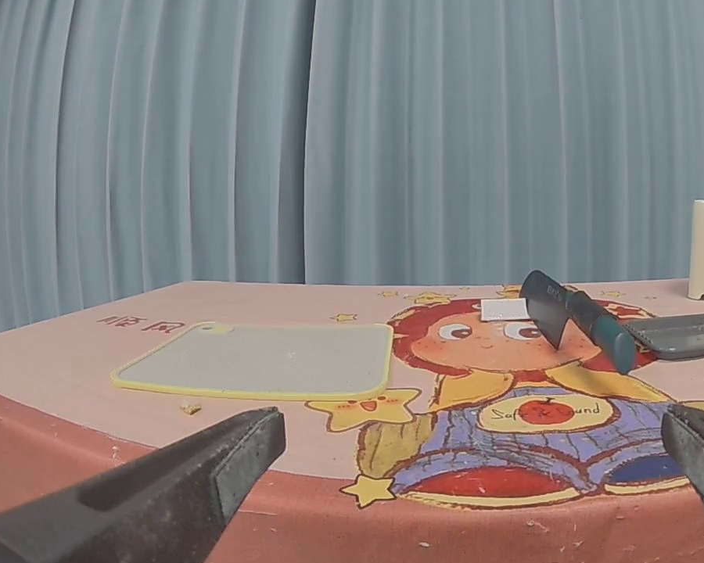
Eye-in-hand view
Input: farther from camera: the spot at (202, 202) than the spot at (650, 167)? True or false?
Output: true
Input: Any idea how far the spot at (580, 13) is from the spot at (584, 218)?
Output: 685mm
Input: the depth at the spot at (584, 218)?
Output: 1094mm
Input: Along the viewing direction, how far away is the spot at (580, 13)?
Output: 994mm
